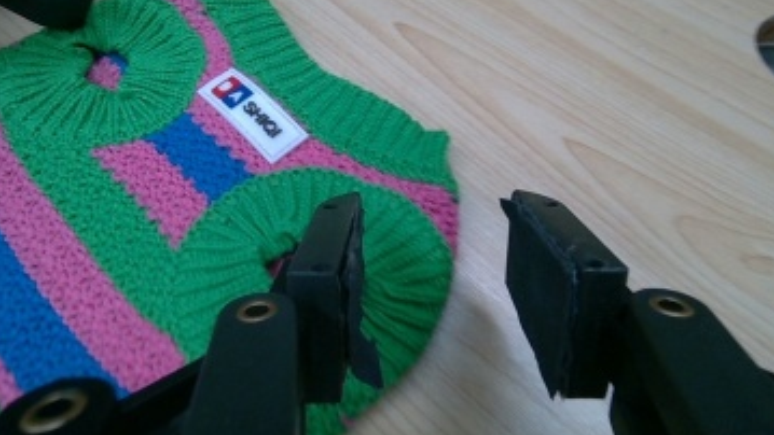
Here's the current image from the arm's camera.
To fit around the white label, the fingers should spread 14 mm.
